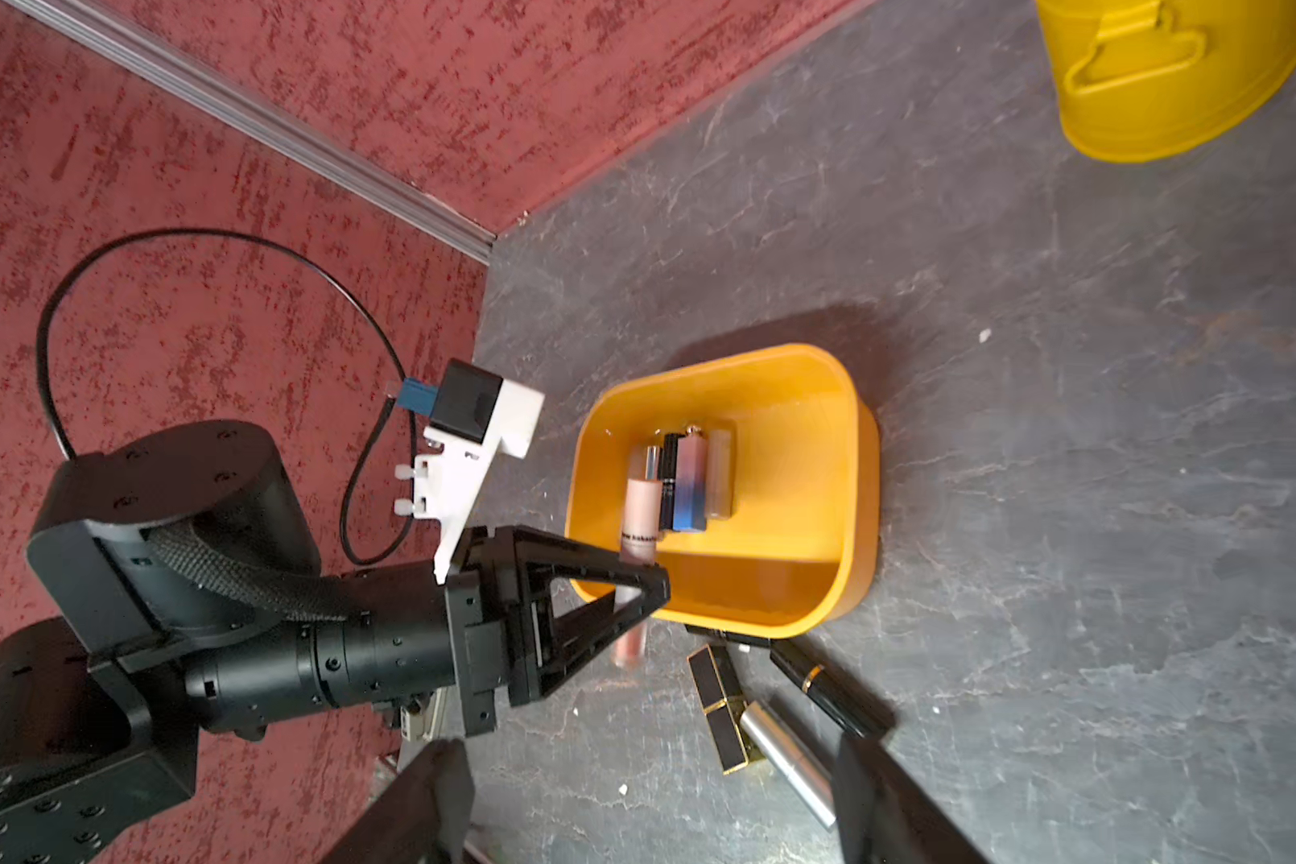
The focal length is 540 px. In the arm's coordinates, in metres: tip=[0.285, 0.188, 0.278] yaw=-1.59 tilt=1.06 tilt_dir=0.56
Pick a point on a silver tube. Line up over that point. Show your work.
Silver tube: at (769, 733)
Spot straight below the gripper: (1019, 714)
Offset right in the image ≈ -0.133 m
Offset up in the image ≈ -0.015 m
Image right, in the arm's axes = (cos(yaw), sin(yaw)) = (cos(-1.59), sin(-1.59)) = (-0.019, -1.000)
Image up, in the arm's axes = (-sin(yaw), cos(yaw)) = (1.000, -0.019)
Move = offset right * image right + offset up * image up = -0.133 * (-0.019, -1.000) + (-0.015) * (1.000, -0.019) = (-0.012, 0.133) m
New position = tip + move = (0.285, 0.188) + (-0.012, 0.133) = (0.273, 0.321) m
Length of the move = sqrt((-0.012)^2 + 0.133^2) = 0.134 m
Already lined up (within 0.02 m)? 0.134 >= 0.02, so no
